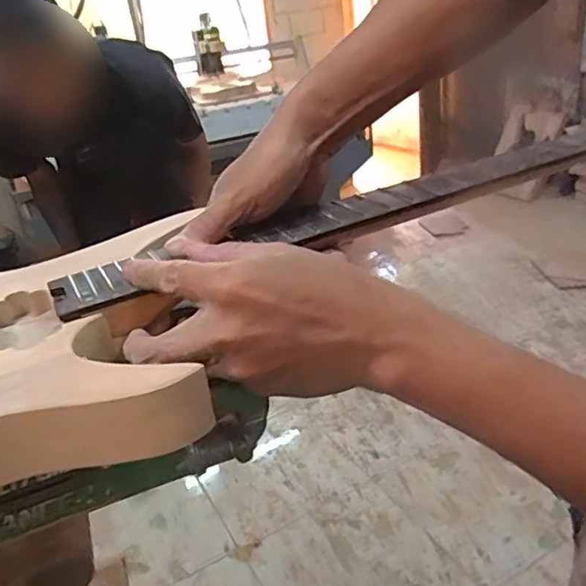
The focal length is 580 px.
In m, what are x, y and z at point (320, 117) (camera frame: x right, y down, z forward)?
(0.019, -0.125, 0.410)

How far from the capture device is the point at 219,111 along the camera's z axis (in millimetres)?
2531

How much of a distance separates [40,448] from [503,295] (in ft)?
7.528

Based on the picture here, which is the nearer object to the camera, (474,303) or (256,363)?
(256,363)

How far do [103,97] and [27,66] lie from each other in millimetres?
187

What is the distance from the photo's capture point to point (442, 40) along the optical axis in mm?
411

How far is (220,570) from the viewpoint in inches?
52.84

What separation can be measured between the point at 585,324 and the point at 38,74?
1907 millimetres

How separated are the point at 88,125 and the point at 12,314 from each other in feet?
3.641

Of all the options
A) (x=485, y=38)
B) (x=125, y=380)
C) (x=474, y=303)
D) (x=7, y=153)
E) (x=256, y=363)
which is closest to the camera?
(x=125, y=380)

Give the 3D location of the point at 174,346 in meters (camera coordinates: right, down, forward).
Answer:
(-0.062, 0.028, 0.299)

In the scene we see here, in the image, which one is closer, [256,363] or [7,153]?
[256,363]

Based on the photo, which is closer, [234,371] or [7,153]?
[234,371]

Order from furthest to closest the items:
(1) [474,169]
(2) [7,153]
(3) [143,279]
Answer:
1. (2) [7,153]
2. (1) [474,169]
3. (3) [143,279]

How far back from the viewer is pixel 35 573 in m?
0.360

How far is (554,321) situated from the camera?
2.149m

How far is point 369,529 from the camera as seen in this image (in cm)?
141.8

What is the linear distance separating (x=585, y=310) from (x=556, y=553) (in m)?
1.125

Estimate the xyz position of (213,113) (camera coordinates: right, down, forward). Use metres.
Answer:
(-0.348, -0.789, 2.508)

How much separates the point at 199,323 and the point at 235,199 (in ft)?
0.383

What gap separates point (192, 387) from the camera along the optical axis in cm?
27.3

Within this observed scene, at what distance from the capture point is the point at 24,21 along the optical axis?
1.103m

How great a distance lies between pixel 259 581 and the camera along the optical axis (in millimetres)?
1309
